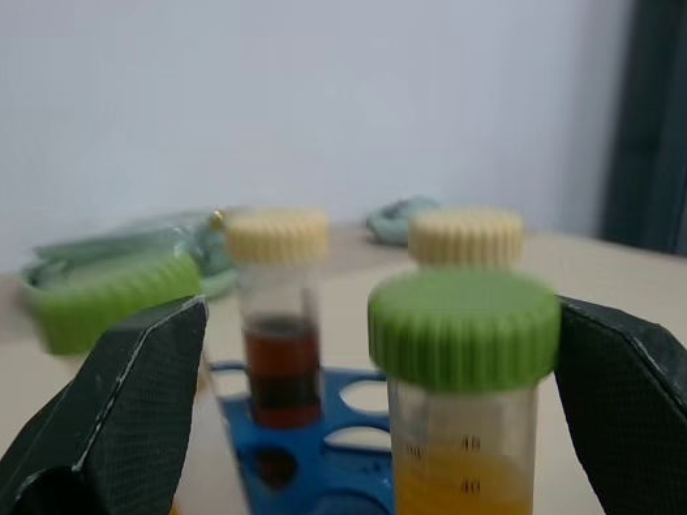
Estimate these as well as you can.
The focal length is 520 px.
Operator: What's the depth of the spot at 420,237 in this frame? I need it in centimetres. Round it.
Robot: 14 cm.
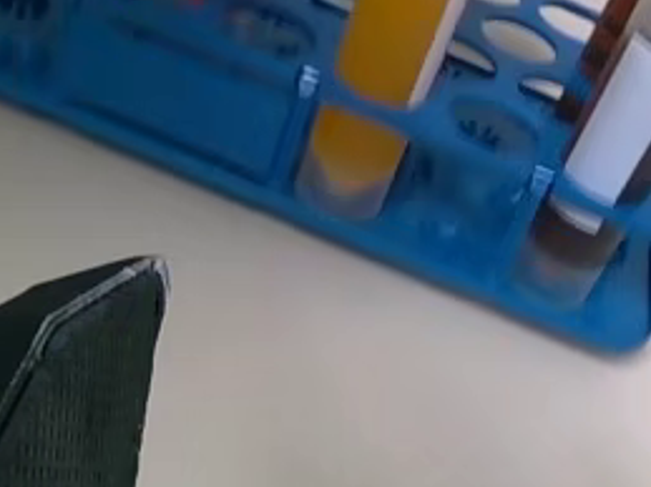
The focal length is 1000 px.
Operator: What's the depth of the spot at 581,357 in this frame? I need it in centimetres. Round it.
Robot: 30 cm.
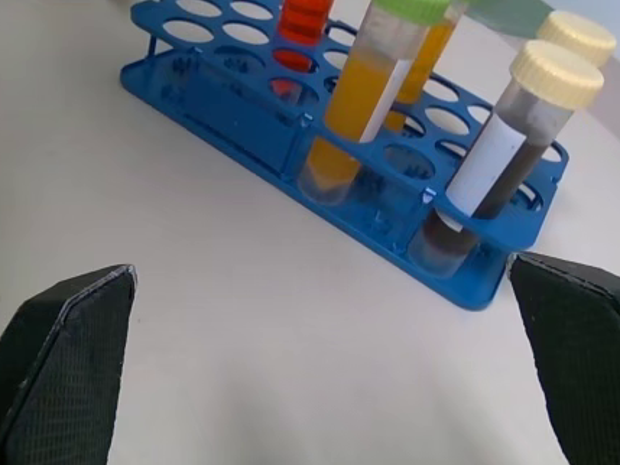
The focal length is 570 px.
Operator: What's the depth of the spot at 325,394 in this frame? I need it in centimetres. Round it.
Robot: 22 cm.
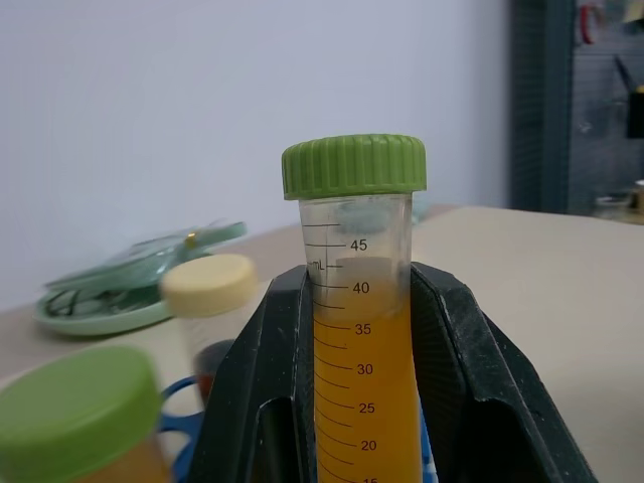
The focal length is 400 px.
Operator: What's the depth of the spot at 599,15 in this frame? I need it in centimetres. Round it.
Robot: 103 cm.
